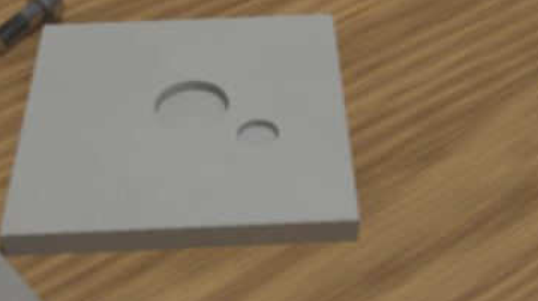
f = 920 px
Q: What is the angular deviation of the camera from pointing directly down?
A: 46 degrees
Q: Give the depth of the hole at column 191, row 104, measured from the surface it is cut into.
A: 5 millimetres
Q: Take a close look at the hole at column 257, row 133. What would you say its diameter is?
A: 15 millimetres
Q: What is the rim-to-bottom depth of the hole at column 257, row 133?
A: 3 millimetres
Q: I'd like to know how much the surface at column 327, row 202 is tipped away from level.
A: 0 degrees
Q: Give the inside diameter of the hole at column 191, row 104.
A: 27 millimetres
